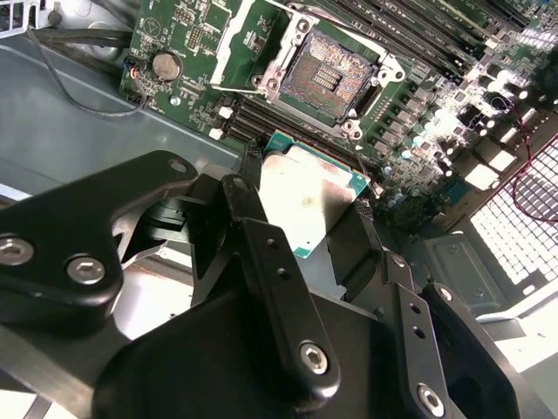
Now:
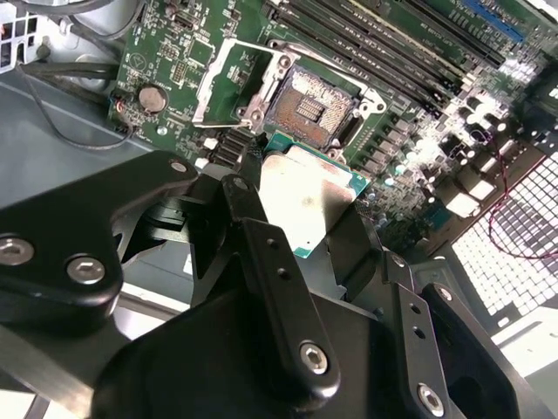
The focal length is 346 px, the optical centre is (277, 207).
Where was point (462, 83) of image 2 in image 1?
[485, 46]
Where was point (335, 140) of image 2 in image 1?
[352, 110]
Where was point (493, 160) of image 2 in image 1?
[514, 130]
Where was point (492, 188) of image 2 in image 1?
[512, 158]
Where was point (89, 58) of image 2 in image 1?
[101, 25]
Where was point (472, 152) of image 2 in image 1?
[492, 122]
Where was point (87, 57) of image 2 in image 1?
[100, 24]
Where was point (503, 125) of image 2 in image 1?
[525, 93]
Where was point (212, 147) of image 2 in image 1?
[227, 117]
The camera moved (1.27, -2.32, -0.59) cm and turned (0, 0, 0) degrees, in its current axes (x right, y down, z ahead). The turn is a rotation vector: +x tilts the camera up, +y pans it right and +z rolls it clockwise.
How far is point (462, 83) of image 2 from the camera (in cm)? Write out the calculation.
Match in image 1: (485, 46)
Lens distortion: small
Without the rotation = (485, 46) rotated by (0, 0, 0) degrees = (485, 46)
Disparity in y = 46 - 83 = -37 px
Pixels from centre = 46 - 207 = -161 px
Depth = (focal length * move down - pixels from centre * move ahead) / disparity = (346 * (-2.32) - (-161) * (-0.59)) / (-37) = (-802.72 - 94.99) / (-37) = -897.71 / (-37) = 24.3 cm
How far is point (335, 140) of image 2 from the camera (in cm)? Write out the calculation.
Match in image 1: (352, 110)
Lens distortion: small
Without the rotation = (352, 110) rotated by (0, 0, 0) degrees = (352, 110)
Disparity in y = 110 - 140 = -30 px
Pixels from centre = 110 - 207 = -97 px
Depth = (focal length * move down - pixels from centre * move ahead) / disparity = (346 * (-2.32) - (-97) * (-0.59)) / (-30) = (-802.72 - 57.23) / (-30) = -859.95 / (-30) = 28.7 cm
